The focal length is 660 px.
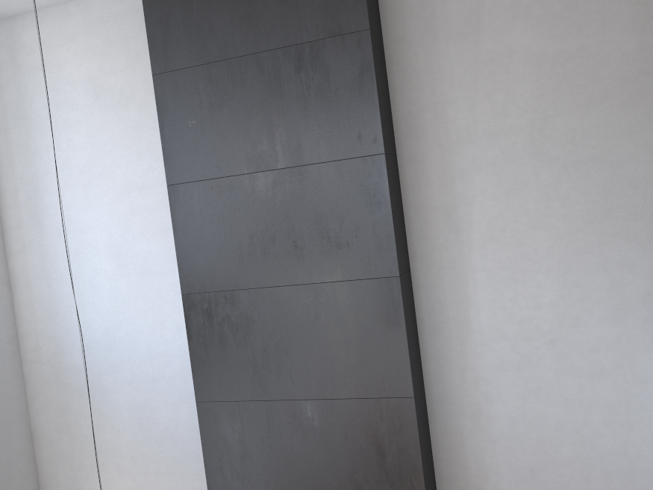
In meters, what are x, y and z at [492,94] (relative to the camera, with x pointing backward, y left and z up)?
(-3.98, -1.00, 0.91)

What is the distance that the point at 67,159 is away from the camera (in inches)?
198

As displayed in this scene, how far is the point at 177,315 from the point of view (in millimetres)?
4836

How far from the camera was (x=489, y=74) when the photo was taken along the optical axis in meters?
3.98

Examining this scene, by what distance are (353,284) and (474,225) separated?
83cm

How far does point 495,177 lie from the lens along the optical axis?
13.2 ft

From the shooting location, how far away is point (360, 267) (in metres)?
4.02

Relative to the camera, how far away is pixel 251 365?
432cm

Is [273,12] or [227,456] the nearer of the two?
[273,12]

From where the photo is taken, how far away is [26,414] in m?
5.34

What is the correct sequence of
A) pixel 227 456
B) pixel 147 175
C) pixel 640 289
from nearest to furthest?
pixel 640 289 → pixel 227 456 → pixel 147 175

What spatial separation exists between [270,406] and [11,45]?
340 cm

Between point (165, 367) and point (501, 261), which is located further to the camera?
point (165, 367)

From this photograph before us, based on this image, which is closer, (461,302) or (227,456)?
(461,302)

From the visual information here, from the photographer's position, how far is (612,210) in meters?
3.83

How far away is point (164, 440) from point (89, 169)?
2.11 m

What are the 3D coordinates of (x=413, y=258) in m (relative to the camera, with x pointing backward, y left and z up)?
(-4.24, -0.56, -0.09)

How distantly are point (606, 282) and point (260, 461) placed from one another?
244 centimetres

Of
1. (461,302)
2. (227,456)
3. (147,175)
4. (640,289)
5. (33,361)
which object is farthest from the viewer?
(33,361)

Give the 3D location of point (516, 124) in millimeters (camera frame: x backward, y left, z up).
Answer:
(-3956, -1140, 722)

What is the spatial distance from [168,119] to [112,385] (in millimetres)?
2119

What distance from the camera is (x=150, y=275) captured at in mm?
4880

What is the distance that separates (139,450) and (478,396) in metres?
2.60
